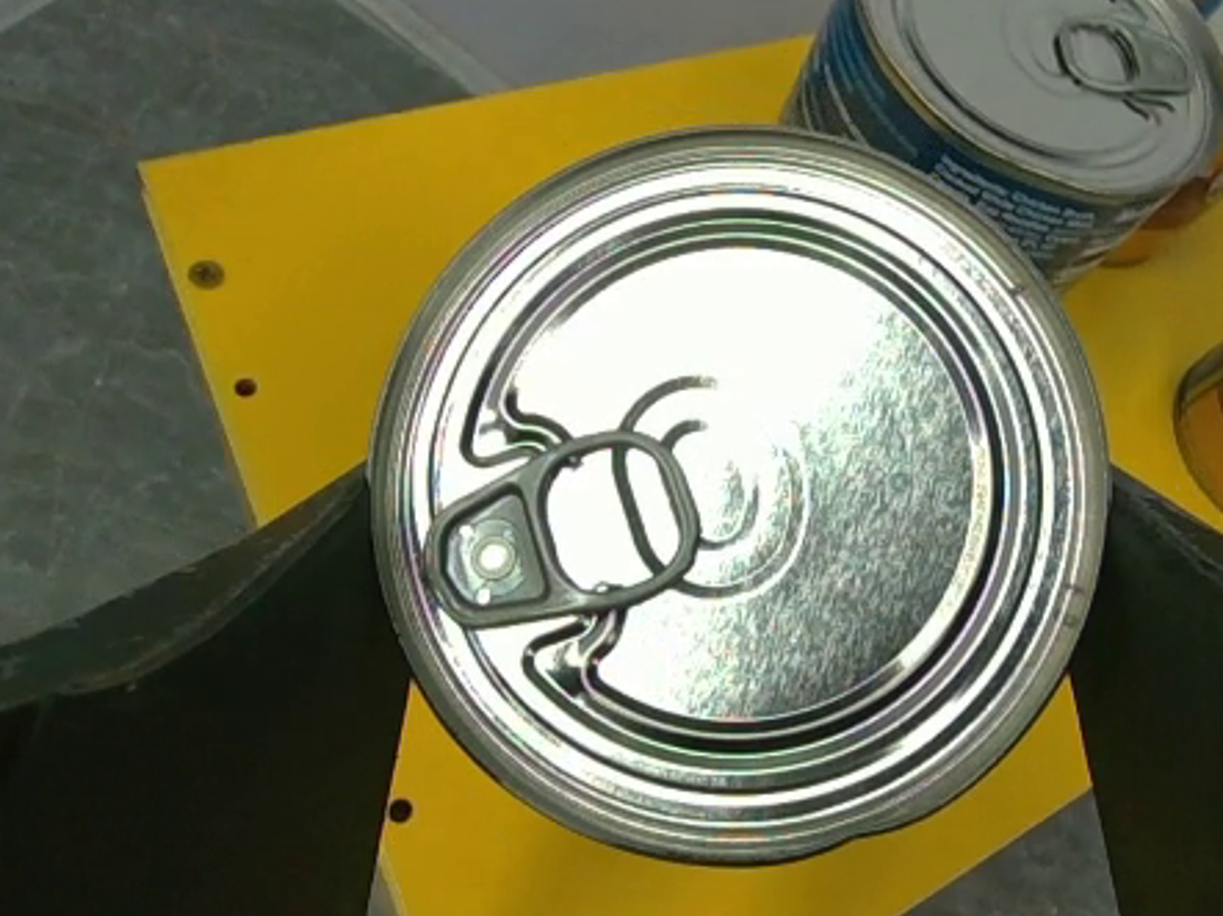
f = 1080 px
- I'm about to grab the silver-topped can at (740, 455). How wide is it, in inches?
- Approximately 3.2 in.
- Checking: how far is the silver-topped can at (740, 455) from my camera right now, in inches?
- The silver-topped can at (740, 455) sits about 5.0 in away.
